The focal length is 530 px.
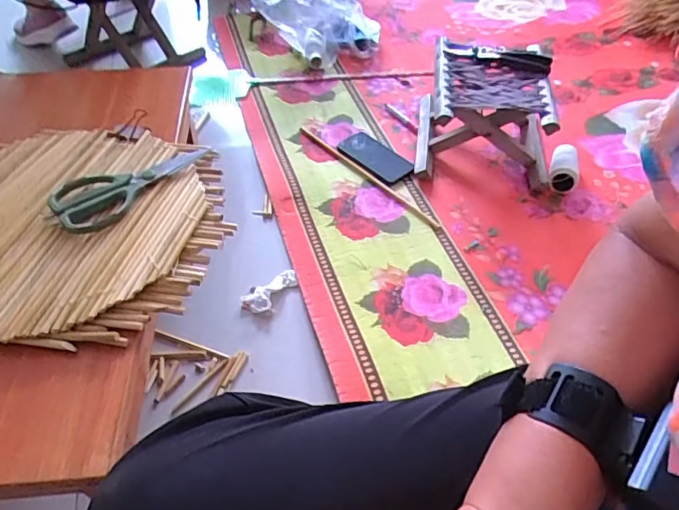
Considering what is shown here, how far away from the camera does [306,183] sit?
1.024 m

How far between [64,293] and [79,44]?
101.8 cm

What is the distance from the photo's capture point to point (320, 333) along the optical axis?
0.803 metres

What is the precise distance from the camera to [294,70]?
4.147ft

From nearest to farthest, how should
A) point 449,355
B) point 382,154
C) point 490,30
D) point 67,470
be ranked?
point 67,470 → point 449,355 → point 382,154 → point 490,30

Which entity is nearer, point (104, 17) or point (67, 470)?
point (67, 470)

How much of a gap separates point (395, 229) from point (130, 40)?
860 mm

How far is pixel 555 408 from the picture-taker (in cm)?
27.0

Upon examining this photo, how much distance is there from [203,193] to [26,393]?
0.294 metres

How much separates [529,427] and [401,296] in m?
0.584

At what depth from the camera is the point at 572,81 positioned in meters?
1.227

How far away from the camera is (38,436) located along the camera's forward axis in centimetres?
48.5

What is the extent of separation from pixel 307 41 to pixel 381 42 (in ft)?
0.602

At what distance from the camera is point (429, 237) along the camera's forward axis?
37.12 inches

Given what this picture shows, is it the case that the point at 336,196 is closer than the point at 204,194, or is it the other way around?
the point at 204,194

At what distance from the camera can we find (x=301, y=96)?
3.899 ft

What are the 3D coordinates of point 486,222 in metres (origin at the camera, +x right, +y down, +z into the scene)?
(0.262, -0.058, 0.949)

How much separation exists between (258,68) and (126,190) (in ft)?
2.530

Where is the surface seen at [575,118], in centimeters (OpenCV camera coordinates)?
(51.6, -29.7, 116.0)

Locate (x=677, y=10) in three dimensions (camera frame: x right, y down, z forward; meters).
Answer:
(0.859, -0.619, 1.348)

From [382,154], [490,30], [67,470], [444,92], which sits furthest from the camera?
[490,30]

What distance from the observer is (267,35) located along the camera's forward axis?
1.411 metres

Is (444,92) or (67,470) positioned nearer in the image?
(67,470)
